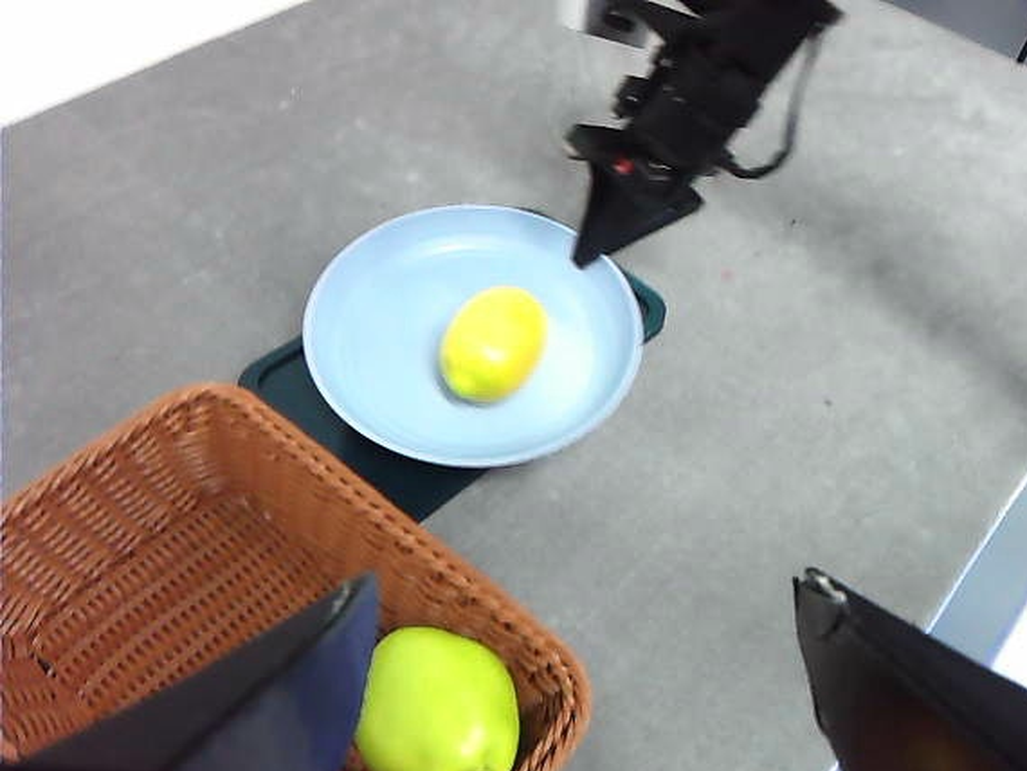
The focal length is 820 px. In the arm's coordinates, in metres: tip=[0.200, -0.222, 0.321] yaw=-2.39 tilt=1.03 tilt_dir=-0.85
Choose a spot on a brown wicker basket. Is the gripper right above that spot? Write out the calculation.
Brown wicker basket: at (202, 521)
Going straight down, the gripper lands: below the image
Offset right in the image ~ -0.208 m
Offset up in the image ~ 0.193 m
Image right, in the arm's axes = (cos(yaw), sin(yaw)) = (cos(-2.39), sin(-2.39)) = (-0.731, -0.683)
Image up, in the arm's axes = (-sin(yaw), cos(yaw)) = (0.683, -0.731)
Move = offset right * image right + offset up * image up = -0.208 * (-0.731, -0.683) + 0.193 * (0.683, -0.731) = (0.284, 0.001) m
Goal = tip + move = (0.200, -0.222) + (0.284, 0.001) = (0.484, -0.221) m
Length of the move = sqrt(0.284**2 + 0.001**2) = 0.284 m
Lined up (within 0.02 m)? 0.284 >= 0.02, so no
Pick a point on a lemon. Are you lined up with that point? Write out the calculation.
Lemon: at (494, 337)
Going straight down, the gripper lands: below the image
Offset right in the image ~ -0.049 m
Offset up in the image ~ 0.308 m
Image right, in the arm's axes = (cos(yaw), sin(yaw)) = (cos(-2.39), sin(-2.39)) = (-0.731, -0.683)
Image up, in the arm's axes = (-sin(yaw), cos(yaw)) = (0.683, -0.731)
Move = offset right * image right + offset up * image up = -0.049 * (-0.731, -0.683) + 0.308 * (0.683, -0.731) = (0.246, -0.192) m
Goal = tip + move = (0.200, -0.222) + (0.246, -0.192) = (0.446, -0.414) m
Length of the move = sqrt(0.246**2 + (-0.192)**2) = 0.312 m
Lined up (within 0.02 m)? 0.312 >= 0.02, so no
